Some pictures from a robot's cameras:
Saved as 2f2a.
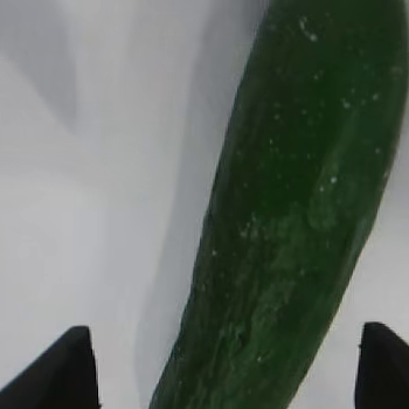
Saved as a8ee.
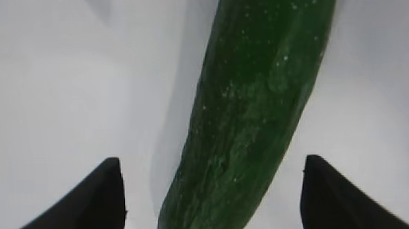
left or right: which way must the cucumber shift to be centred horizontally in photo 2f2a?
Left
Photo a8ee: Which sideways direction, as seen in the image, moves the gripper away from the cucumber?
Left
